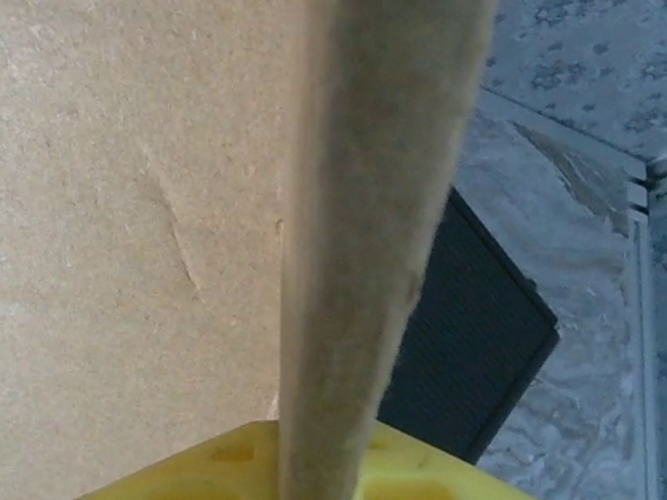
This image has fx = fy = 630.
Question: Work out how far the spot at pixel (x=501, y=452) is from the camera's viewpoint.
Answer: Seen from the camera, the spot at pixel (x=501, y=452) lies at a depth of 18.5 in.

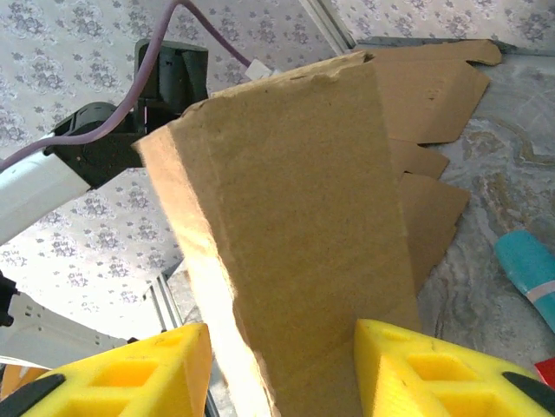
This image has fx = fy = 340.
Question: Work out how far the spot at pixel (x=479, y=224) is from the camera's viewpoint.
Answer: Seen from the camera, the spot at pixel (x=479, y=224) lies at a depth of 16.6 in.

